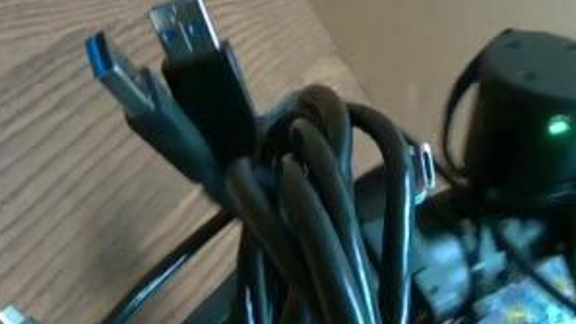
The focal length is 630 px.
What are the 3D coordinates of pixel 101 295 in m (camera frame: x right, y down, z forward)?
(-0.087, 0.064, 0.315)

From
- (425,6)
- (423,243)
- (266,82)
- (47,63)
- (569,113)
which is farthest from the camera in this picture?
(425,6)

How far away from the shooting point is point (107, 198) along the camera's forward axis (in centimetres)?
35.6

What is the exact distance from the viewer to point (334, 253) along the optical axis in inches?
3.33

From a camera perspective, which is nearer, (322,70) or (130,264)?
(130,264)

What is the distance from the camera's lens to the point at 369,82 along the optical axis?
3.227 ft

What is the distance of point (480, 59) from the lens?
0.893 feet

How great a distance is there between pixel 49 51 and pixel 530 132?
0.875 feet

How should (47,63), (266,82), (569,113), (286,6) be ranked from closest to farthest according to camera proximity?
1. (569,113)
2. (47,63)
3. (266,82)
4. (286,6)

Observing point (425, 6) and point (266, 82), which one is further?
point (425, 6)

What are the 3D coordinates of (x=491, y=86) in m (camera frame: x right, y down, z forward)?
(0.086, -0.032, 0.257)

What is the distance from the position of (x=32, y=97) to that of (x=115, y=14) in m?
0.133

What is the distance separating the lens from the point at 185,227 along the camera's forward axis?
402 mm

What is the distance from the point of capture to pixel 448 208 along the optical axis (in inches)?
11.18

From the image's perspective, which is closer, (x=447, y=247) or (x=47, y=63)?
(x=447, y=247)

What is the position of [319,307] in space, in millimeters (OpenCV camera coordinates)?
(4, 20, 85)

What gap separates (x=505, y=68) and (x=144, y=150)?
0.766 ft

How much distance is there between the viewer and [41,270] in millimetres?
294

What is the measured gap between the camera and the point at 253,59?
648 mm

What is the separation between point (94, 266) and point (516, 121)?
0.691 feet

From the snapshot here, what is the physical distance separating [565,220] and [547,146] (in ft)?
0.193

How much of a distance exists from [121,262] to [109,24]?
0.604 ft

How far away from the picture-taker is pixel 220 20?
2.036 ft
